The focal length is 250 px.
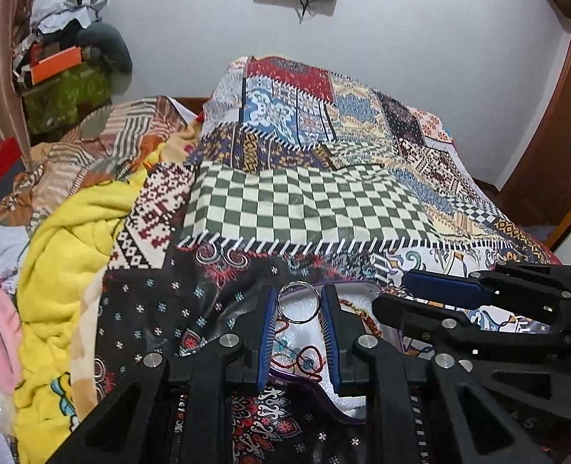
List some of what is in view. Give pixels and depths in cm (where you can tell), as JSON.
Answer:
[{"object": "silver ring", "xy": [298, 301]}, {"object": "bed", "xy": [310, 207], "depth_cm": 24.6}, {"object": "crumpled yellow blanket", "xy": [63, 276]}]

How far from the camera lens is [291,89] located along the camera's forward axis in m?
0.540

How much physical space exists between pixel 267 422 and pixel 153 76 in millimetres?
1626

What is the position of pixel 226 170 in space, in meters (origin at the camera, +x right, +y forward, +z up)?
(-0.063, 0.259, 0.065)

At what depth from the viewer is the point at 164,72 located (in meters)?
1.127

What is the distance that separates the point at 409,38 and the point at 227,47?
1.018 meters

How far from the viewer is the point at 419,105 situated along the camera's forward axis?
131.2cm

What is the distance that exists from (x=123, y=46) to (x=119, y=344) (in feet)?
4.924

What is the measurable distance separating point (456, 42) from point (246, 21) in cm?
123.8

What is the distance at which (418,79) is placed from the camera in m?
1.180

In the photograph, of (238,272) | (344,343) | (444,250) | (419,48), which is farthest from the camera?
(419,48)

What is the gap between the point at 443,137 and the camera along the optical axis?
26.16 inches

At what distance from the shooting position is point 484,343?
0.071 meters

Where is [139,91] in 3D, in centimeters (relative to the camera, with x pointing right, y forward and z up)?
(-90.2, 118.8, 84.5)

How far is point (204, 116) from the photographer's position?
50.3 cm

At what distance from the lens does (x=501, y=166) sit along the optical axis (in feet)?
5.270

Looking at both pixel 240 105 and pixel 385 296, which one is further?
pixel 240 105

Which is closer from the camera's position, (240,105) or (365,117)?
(240,105)
